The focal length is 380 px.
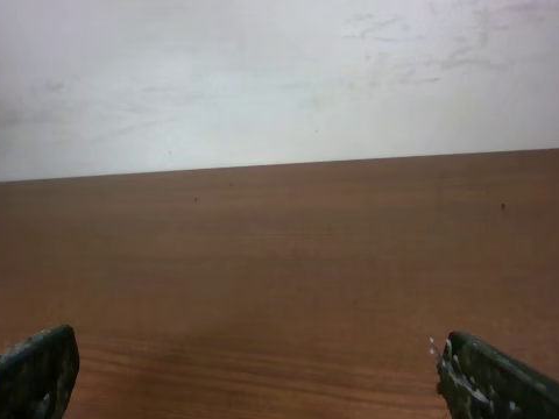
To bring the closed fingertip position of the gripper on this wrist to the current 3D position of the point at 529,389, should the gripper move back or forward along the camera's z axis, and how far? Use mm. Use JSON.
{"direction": "back", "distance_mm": 27}

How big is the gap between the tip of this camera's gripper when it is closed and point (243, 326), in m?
0.251

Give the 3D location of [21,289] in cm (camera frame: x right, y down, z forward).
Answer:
(-30.2, 9.3, 42.6)

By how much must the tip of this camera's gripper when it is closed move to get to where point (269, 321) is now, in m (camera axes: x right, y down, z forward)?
(-0.005, 0.065, 0.241)

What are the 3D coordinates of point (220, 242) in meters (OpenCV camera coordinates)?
(-0.072, 0.040, 0.457)

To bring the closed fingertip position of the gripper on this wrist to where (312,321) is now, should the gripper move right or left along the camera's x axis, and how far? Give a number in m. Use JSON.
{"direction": "right", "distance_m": 0.033}

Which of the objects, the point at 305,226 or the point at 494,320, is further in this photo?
the point at 305,226

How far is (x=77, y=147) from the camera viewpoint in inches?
27.59

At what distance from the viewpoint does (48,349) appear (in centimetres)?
7.9

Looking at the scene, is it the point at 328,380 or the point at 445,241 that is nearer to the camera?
the point at 328,380

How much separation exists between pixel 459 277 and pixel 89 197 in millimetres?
575

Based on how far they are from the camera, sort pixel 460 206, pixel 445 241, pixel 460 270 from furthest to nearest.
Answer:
pixel 460 206
pixel 445 241
pixel 460 270

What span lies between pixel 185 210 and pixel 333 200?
0.693ft

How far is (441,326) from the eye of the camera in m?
0.308

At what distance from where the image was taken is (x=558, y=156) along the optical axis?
1.750ft

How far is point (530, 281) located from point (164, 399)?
322 mm

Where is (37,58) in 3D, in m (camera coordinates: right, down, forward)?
(-0.412, -0.257, 0.621)

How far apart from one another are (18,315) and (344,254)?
35.2 centimetres

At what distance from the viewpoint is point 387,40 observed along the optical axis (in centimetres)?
52.4

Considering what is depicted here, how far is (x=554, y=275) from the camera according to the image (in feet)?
1.121

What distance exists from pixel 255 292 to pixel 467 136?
0.412 metres

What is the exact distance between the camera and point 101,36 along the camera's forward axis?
58.4 cm

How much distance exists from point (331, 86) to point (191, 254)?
0.323m

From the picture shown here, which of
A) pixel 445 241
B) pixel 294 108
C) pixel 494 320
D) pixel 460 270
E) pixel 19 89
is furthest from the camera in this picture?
pixel 19 89

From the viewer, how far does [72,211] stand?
0.593m

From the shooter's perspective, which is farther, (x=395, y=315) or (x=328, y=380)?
(x=395, y=315)

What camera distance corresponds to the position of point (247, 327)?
0.332 meters
